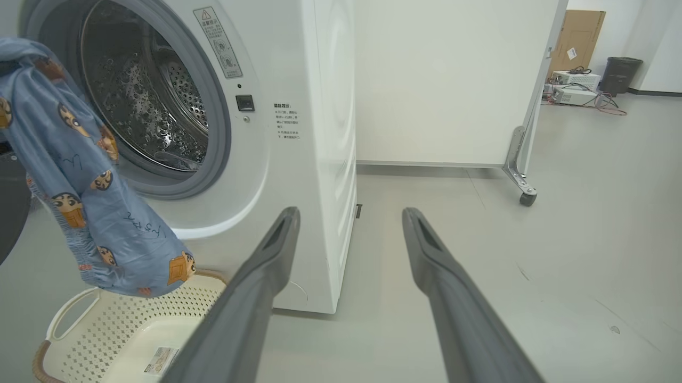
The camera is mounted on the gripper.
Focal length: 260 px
(1) Which of these two is further from the camera: pixel x=104, y=249, pixel x=570, y=33?
[A] pixel x=104, y=249
[B] pixel x=570, y=33
Solution: B
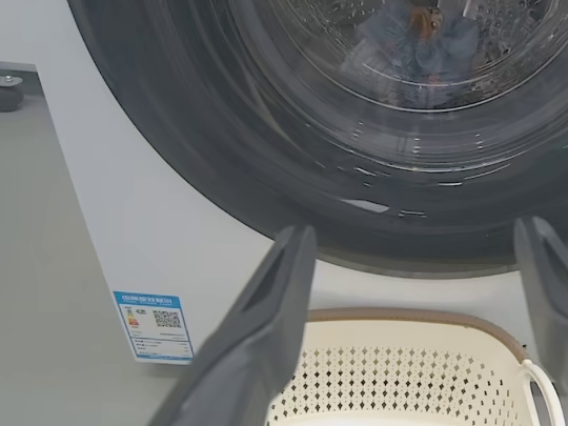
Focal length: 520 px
(2) Which of these two is further from the camera: the basket @ x=405, y=383, pixel x=215, y=200?
[A] the basket @ x=405, y=383
[B] pixel x=215, y=200
Solution: A
